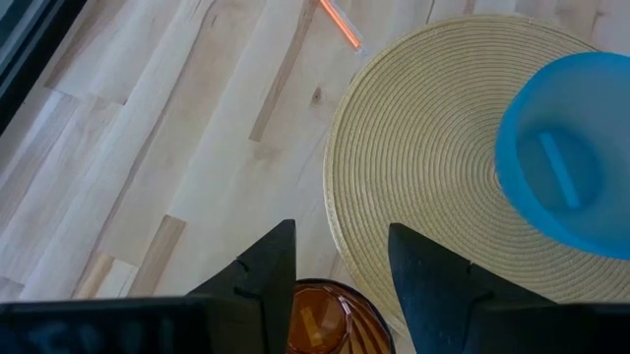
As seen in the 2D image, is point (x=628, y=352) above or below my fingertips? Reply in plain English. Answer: In the 2D image, point (x=628, y=352) is below the fingertips.
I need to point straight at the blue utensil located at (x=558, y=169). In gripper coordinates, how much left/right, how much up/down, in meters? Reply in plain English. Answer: To center the blue utensil located at (x=558, y=169) on the tool axis, the gripper moves 0.226 meters to the right and 0.041 meters down.
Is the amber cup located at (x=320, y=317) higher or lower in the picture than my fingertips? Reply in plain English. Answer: In the picture, the amber cup located at (x=320, y=317) appears lower than the fingertips.
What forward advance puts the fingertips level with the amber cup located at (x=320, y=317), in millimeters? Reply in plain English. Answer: Only counting the approach direction, the amber cup located at (x=320, y=317) is forward of the fingertip plane by 120 millimeters.
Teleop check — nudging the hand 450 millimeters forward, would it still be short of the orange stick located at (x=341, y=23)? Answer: no
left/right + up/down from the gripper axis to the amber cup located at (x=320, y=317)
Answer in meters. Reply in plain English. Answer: Aligning the claw with the amber cup located at (x=320, y=317) in the gripper's own frame takes 0.008 meters to the left and 0.149 meters down.
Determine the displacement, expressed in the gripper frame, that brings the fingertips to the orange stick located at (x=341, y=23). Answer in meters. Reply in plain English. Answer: The hand-frame displacement from the fingertips to the orange stick located at (x=341, y=23) is 0.014 meters to the right, 0.098 meters up and 0.284 meters forward.
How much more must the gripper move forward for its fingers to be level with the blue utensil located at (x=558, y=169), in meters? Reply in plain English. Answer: For the fingertips to be even with the blue utensil located at (x=558, y=169), the arm must advance 0.200 meters.
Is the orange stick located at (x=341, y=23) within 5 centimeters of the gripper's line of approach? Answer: no
